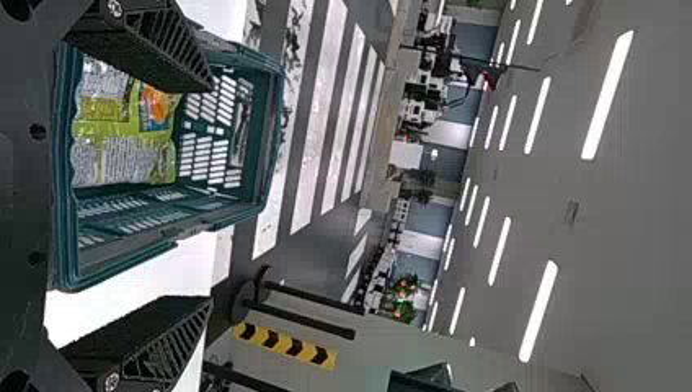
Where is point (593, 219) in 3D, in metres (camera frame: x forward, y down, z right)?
(3.289, 0.238, 2.314)

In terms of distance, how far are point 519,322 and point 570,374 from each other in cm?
153.5

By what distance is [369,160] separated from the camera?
6836 mm

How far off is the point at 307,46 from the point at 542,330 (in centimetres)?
369.7

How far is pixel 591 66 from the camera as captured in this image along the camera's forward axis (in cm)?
416.7

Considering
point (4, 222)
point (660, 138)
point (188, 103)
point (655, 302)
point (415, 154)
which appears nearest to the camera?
point (4, 222)

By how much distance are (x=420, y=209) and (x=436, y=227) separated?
1.00 m

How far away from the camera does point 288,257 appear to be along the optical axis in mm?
3494

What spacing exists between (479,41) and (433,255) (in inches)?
340.99

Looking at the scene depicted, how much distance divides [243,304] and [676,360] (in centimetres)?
270.7

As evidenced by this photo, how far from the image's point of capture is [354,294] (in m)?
8.84

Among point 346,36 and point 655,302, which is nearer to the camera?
point 655,302

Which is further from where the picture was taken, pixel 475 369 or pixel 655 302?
pixel 475 369

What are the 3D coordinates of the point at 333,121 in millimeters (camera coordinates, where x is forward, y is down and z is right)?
(3944, -808, -138)

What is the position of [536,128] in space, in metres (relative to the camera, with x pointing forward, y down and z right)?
(5.811, -1.092, 3.134)

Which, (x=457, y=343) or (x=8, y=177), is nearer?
(x=8, y=177)

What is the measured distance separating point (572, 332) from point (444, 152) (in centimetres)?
1148.0

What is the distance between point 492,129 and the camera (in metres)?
10.00

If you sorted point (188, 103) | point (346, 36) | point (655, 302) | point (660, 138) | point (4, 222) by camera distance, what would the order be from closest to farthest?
point (4, 222), point (188, 103), point (655, 302), point (660, 138), point (346, 36)

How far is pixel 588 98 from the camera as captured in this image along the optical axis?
159.39 inches

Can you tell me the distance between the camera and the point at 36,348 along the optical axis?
0.420 feet

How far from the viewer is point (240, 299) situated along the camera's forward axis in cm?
257.2

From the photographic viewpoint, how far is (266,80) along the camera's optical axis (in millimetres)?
463
